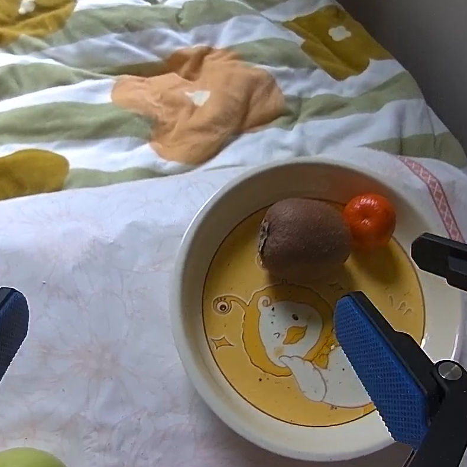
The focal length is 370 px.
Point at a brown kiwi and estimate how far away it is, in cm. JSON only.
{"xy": [304, 236], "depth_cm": 20.1}
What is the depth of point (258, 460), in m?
0.17
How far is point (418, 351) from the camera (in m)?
0.07
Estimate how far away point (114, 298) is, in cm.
22.3
